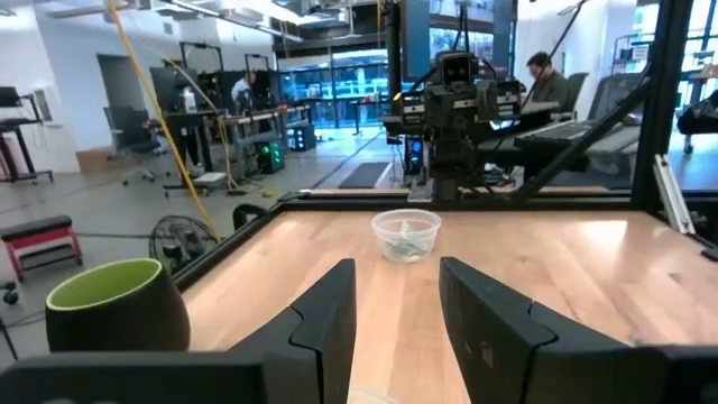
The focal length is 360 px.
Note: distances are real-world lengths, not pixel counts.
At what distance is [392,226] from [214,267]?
11.46 inches

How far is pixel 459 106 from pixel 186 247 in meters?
1.65

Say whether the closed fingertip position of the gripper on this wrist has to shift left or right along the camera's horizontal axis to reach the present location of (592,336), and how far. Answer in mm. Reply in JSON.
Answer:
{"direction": "right", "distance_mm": 29}

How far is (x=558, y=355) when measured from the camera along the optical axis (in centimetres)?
5.4

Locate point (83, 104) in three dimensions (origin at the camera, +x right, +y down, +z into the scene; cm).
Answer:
(-430.3, -156.2, 555.1)

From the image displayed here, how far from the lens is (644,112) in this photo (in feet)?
2.11

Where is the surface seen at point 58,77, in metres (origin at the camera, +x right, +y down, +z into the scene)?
(-4.473, -1.889, 5.301)

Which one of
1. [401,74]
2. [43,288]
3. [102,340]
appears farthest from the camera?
[43,288]

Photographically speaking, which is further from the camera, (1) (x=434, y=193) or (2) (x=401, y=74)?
(2) (x=401, y=74)

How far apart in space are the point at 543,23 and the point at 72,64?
6716 mm

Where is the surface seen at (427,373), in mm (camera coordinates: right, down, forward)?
(60, 152, 329)

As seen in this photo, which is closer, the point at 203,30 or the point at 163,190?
the point at 163,190

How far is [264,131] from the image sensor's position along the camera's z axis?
17.556 feet

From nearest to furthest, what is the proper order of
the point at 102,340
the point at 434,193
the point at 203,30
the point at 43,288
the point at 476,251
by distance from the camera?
the point at 102,340 → the point at 476,251 → the point at 434,193 → the point at 43,288 → the point at 203,30

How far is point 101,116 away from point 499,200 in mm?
6860

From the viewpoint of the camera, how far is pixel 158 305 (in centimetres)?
30.9

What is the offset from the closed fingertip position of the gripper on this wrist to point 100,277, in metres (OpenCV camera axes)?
(-0.256, 0.048, 0.229)

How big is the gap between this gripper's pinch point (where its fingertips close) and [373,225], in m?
0.45

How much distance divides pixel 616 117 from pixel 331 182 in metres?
3.67

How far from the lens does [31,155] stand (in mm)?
5497

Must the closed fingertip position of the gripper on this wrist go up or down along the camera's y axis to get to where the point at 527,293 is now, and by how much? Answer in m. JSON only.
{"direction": "down", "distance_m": 0.088}

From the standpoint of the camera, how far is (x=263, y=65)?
5.68 m

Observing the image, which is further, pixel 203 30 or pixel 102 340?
pixel 203 30

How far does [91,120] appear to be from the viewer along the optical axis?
5663 mm

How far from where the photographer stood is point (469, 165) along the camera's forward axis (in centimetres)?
72.4

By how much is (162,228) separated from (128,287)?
5.697ft

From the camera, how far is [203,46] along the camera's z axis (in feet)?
16.93
